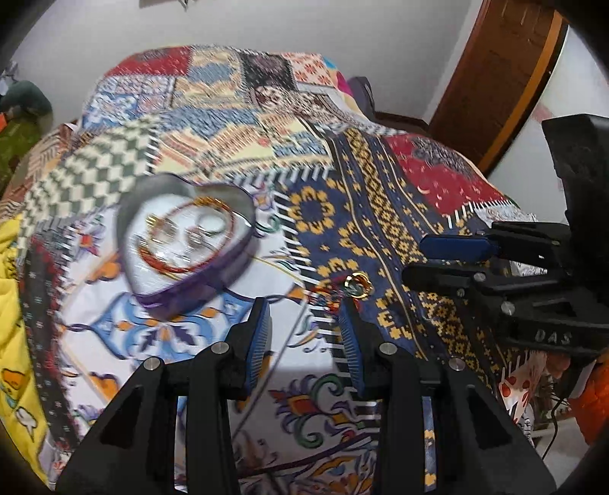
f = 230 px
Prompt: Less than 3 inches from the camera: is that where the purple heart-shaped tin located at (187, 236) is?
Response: No

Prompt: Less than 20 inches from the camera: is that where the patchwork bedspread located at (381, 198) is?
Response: Yes

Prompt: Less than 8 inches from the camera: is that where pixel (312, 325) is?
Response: Yes

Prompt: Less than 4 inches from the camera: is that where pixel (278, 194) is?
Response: No

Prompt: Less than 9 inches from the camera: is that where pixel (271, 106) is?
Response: No

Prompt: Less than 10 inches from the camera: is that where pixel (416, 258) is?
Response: Yes

